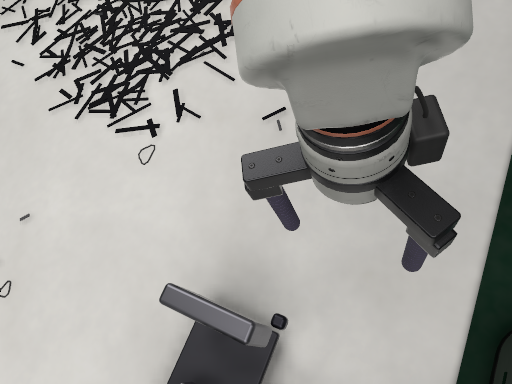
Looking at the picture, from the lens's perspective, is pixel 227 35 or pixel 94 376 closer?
pixel 94 376

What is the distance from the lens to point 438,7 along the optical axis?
0.109 meters

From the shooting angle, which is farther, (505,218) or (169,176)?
(505,218)

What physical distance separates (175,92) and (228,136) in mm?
180

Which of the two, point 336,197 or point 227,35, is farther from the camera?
point 227,35

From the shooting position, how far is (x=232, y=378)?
21.11 inches

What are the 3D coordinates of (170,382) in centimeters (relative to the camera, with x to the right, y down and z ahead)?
(-12.6, 28.1, 55.6)

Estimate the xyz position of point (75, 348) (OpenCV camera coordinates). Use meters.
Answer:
(-0.309, 0.268, 0.647)

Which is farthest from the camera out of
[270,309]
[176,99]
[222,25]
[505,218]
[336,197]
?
[505,218]

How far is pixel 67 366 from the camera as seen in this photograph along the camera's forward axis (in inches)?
25.10

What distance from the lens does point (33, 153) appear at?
2.839ft

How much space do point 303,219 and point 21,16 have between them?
1065 millimetres

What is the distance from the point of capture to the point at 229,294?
0.615 metres

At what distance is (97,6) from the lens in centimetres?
102.4

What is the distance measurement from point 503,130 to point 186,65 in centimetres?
63.4

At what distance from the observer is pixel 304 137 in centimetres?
21.6

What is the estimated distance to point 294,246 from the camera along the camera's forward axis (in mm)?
619

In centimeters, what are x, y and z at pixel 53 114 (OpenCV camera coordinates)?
(-48.3, -18.5, 90.1)

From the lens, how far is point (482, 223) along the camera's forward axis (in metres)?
0.559

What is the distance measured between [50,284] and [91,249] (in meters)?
0.099

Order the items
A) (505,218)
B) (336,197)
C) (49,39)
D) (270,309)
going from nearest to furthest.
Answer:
(336,197) → (270,309) → (49,39) → (505,218)

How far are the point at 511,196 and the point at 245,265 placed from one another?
1.093m

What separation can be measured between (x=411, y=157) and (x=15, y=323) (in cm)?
75.6
